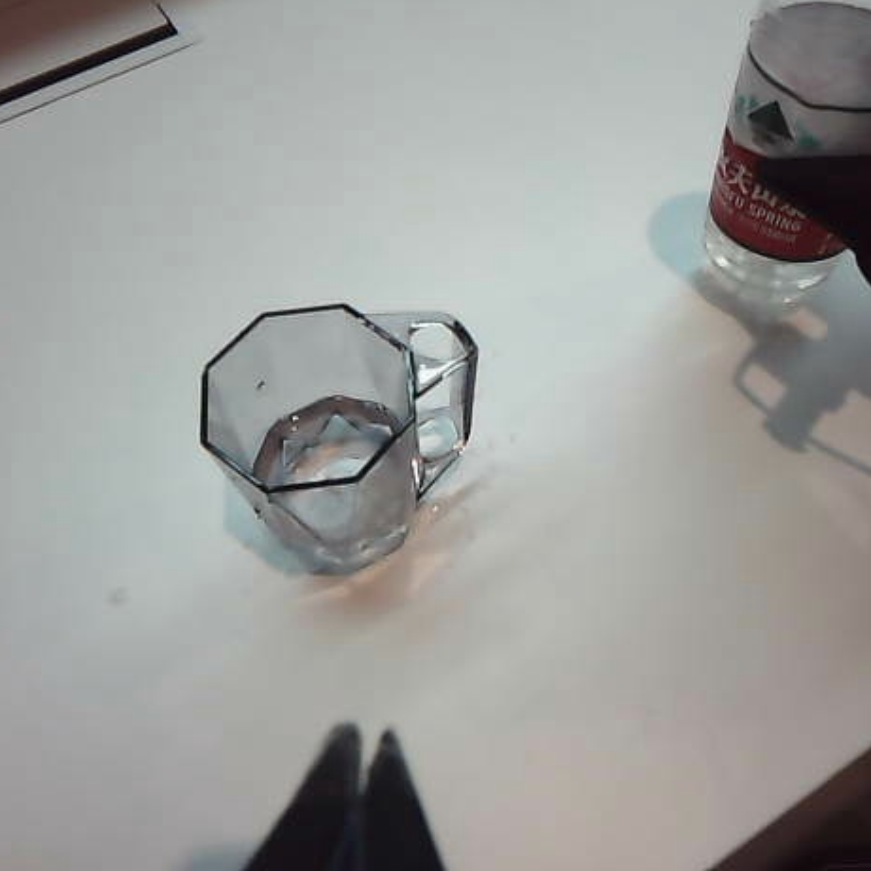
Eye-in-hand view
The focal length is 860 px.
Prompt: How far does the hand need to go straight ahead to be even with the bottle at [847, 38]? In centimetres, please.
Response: 27.8 cm

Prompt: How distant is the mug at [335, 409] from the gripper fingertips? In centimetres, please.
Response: 29.6 cm

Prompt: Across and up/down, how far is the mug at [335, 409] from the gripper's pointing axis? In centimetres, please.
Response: 4.5 cm left; 10.3 cm down

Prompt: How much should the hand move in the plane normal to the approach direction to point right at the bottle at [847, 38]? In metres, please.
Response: 0.150 m right; 0.049 m up

